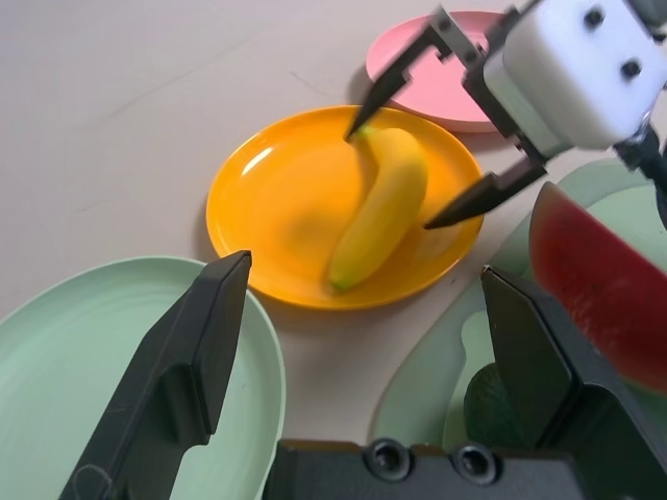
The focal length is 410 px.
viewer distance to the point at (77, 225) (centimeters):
35.5
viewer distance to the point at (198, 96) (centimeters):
44.9
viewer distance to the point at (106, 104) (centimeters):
46.6
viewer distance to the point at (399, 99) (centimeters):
37.9
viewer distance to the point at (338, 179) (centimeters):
34.1
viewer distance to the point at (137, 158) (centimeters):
40.1
